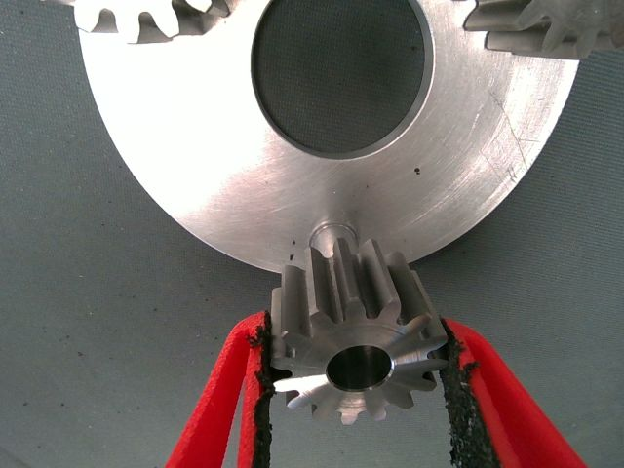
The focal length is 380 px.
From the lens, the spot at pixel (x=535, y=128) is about 12 centimeters away.
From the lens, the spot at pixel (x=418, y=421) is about 19 centimeters away.
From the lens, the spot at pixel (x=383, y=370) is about 9 centimeters away.
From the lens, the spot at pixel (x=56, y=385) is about 15 centimeters away.
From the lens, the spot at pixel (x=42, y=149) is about 11 centimeters away.
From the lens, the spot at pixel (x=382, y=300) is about 8 centimeters away.
